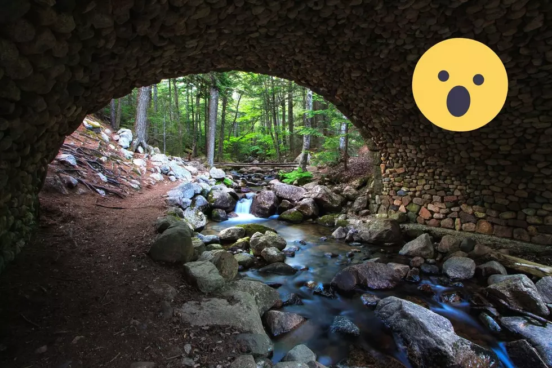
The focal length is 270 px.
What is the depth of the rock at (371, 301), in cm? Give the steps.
Edge pixels: (361, 295), (377, 304)
Actual size ≈ 27.2 cm
Apparent size = √((377 − 361)² + (304 − 295)²) = 18 px
Distance from the camera = focal length × actual size ÷ apparent size = 270 × 27.2 ÷ 18 = 408.0 cm
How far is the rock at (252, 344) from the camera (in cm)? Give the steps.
Edge pixels: (237, 342), (272, 345)
Actual size ≈ 34.1 cm
Apparent size = √((272 − 237)² + (345 − 342)²) = 35 px
Distance from the camera = focal length × actual size ÷ apparent size = 270 × 34.1 ÷ 35 = 263.1 cm
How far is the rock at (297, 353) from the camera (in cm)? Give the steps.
Edge pixels: (283, 357), (316, 360)
Actual size ≈ 32.6 cm
Apparent size = √((316 − 283)² + (360 − 357)²) = 33 px
Distance from the camera = focal length × actual size ÷ apparent size = 270 × 32.6 ÷ 33 = 266.7 cm
